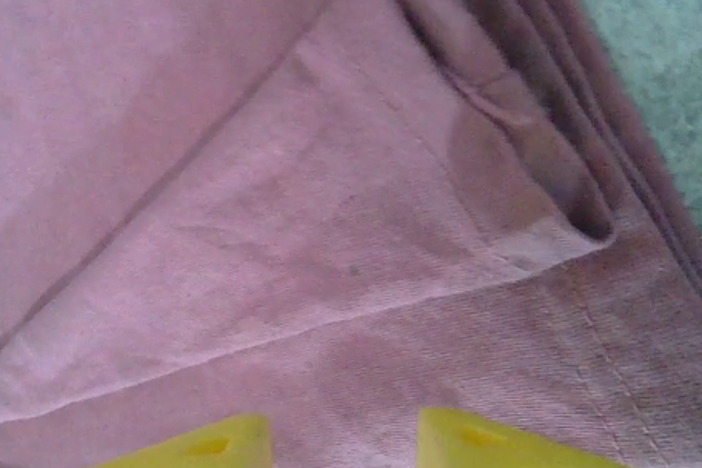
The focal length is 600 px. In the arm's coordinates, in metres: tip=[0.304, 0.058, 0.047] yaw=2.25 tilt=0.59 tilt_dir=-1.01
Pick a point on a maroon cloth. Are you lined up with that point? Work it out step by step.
Maroon cloth: pixel (228, 127)
Spot straight below the gripper: (436, 337)
Error right in the picture ~ -0.047 m
Error up in the picture ~ 0.037 m
Picture right, in the arm's axes = (cos(yaw), sin(yaw)) = (cos(2.25), sin(2.25)) = (-0.628, 0.778)
Picture up, in the arm's axes = (-sin(yaw), cos(yaw)) = (-0.778, -0.628)
Move = error right * picture right + error up * picture up = -0.047 * (-0.628, 0.778) + 0.037 * (-0.778, -0.628) = (0.001, -0.060) m
Target = tip + move = (0.304, 0.058) + (0.001, -0.060) = (0.305, -0.002) m
Length of the move = sqrt(0.001**2 + (-0.060)**2) = 0.060 m
Lined up (within 0.02 m)? 0.060 >= 0.02, so no
